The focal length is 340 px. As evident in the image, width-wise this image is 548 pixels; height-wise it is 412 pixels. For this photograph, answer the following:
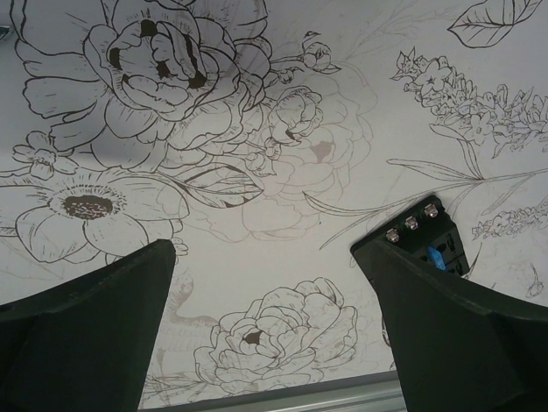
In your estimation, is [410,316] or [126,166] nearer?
[410,316]

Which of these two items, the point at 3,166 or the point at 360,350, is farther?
the point at 360,350

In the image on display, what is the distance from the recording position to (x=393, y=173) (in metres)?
0.217

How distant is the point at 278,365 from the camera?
0.289 metres

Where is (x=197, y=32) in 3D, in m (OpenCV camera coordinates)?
(-0.034, -0.076, 0.150)

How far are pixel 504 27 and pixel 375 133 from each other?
0.291 ft

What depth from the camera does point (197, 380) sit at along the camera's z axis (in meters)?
0.271

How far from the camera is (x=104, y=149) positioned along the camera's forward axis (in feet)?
0.543

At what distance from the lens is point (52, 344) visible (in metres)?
0.071

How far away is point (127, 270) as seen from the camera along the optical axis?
0.106 metres

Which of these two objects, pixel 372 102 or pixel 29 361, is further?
pixel 372 102

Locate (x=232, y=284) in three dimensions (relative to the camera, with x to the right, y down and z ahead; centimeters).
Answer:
(-2.8, 5.2, 23.0)

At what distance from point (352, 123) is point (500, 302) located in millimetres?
134

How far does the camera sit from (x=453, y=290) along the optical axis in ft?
0.285

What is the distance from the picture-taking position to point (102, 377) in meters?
0.091

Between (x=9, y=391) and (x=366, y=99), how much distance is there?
0.603ft

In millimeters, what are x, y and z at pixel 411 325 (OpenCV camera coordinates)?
(43, 37, 106)

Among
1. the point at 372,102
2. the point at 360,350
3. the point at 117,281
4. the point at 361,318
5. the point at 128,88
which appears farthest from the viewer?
the point at 360,350

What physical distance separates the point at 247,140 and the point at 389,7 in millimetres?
96

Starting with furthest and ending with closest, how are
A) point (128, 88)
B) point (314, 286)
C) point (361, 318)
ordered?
point (361, 318)
point (314, 286)
point (128, 88)

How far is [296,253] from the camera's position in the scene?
230mm

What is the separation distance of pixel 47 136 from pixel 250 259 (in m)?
0.129

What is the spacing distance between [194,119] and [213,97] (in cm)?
1.4
